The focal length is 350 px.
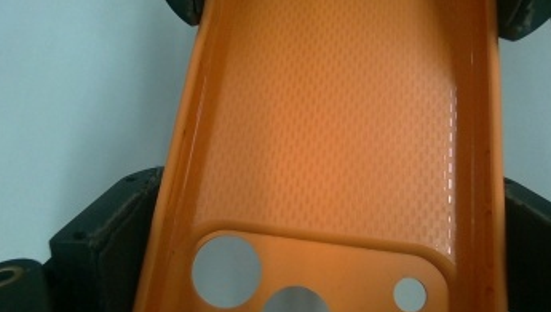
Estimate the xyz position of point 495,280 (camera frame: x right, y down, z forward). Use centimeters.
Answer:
(4.2, 2.4, 6.4)

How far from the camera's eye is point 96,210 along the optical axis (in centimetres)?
6.8

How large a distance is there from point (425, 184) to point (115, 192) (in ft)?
0.227

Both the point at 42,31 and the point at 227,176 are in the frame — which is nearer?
the point at 227,176

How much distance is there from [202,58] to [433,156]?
2.44 inches

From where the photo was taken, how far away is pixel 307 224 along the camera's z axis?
0.258 feet

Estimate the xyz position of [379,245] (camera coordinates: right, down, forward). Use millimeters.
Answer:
(23, 20, 76)

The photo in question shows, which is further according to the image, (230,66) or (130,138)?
(130,138)

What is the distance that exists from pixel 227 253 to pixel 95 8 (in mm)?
179

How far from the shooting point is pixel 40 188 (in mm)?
181

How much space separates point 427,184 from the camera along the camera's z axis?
8.0 centimetres

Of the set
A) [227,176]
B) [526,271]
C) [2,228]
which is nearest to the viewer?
[526,271]

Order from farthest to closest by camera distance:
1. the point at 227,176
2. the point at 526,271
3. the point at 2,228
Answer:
1. the point at 2,228
2. the point at 227,176
3. the point at 526,271

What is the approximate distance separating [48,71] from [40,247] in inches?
4.10

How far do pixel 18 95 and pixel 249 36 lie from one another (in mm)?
175

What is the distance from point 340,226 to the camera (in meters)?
0.078

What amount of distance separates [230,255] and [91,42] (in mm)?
156

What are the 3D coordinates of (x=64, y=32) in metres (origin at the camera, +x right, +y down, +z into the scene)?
(-0.131, -0.076, 0.218)

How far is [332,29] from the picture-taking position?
97 mm

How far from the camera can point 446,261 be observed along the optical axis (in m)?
0.073

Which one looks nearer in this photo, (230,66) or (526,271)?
(526,271)

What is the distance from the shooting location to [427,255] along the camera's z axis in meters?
0.074

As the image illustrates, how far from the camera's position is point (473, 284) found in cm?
7.0
